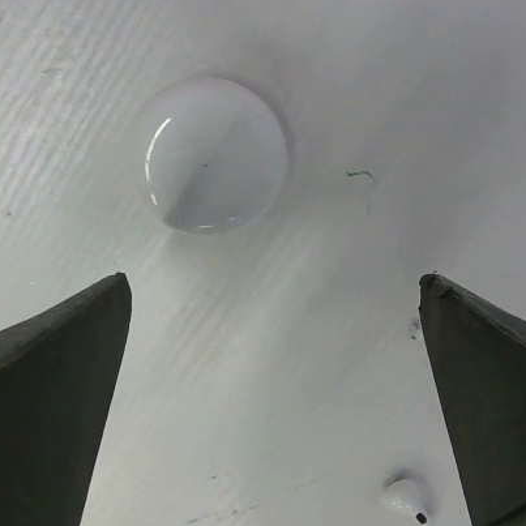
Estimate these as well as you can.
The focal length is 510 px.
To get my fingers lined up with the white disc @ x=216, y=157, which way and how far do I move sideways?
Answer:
My estimate is 2.0 centimeters to the left.
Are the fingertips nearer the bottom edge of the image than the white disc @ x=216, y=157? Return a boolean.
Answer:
True.
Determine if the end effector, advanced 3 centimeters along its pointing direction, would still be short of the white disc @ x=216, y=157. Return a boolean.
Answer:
True
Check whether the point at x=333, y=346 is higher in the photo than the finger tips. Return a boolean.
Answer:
False.
